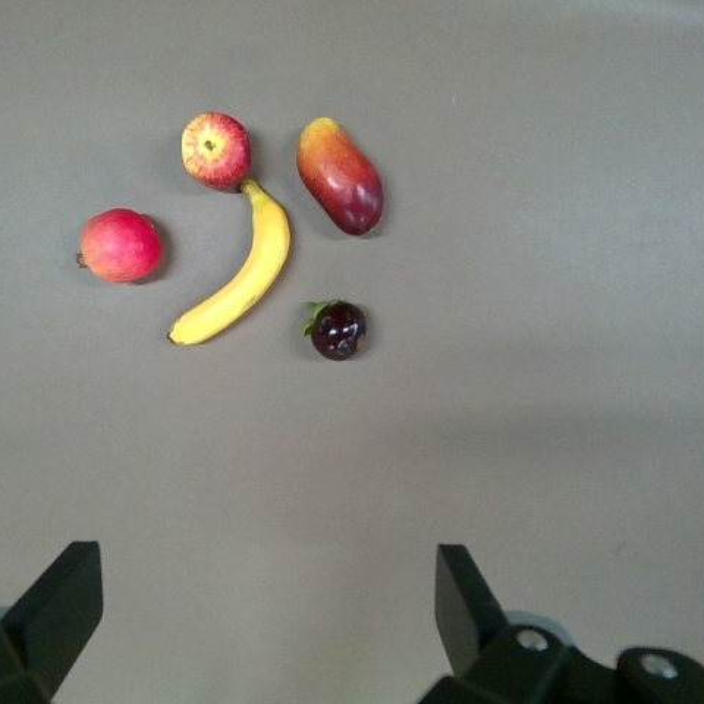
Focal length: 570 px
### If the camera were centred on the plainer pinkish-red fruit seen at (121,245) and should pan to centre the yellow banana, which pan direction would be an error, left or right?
Left.

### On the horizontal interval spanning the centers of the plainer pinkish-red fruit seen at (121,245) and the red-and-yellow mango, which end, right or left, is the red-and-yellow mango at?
Right.

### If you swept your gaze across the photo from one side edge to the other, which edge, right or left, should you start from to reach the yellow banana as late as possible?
Right.

